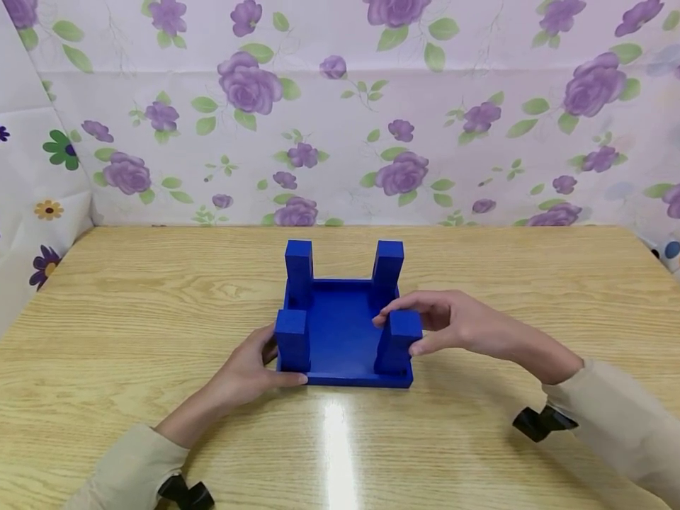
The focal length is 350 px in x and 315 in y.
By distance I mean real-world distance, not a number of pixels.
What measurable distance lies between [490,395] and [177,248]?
1.762 feet

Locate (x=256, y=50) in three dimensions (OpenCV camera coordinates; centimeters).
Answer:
(-10.6, -28.9, 43.5)

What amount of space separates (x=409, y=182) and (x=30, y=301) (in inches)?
25.44

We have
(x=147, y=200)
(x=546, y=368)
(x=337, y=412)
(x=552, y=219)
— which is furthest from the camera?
(x=552, y=219)

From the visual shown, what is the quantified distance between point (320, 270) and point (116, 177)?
1.249 ft

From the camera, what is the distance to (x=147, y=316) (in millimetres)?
493

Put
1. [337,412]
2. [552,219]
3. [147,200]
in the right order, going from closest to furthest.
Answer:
[337,412] → [147,200] → [552,219]

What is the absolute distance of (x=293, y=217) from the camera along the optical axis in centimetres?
63.8

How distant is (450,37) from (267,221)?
1.318 feet

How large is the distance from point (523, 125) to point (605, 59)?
111mm

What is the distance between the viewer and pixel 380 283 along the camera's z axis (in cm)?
46.7

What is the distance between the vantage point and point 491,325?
34.0 cm

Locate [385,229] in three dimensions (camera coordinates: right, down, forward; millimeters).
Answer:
(83, -53, 655)

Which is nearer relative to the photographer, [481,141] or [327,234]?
[481,141]

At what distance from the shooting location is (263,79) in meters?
0.461

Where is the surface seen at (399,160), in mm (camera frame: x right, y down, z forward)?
(95, -169, 574)

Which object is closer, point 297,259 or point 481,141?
point 297,259

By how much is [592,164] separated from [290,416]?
0.617 meters

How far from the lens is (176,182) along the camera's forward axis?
0.564 meters

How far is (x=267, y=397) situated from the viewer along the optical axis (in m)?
0.420

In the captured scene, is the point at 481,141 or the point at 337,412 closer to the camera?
the point at 337,412

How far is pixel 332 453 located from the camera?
15.01 inches

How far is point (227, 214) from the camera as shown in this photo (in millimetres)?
620
